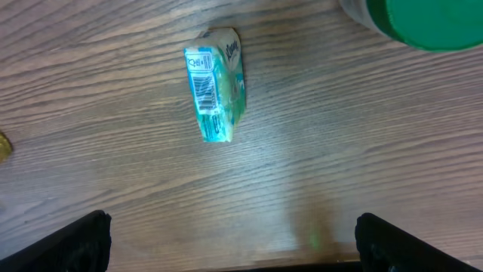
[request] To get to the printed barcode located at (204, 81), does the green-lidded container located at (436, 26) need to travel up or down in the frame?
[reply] down
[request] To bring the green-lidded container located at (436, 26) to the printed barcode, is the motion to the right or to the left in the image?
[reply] left
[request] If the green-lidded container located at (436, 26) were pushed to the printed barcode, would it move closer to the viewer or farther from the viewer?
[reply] farther
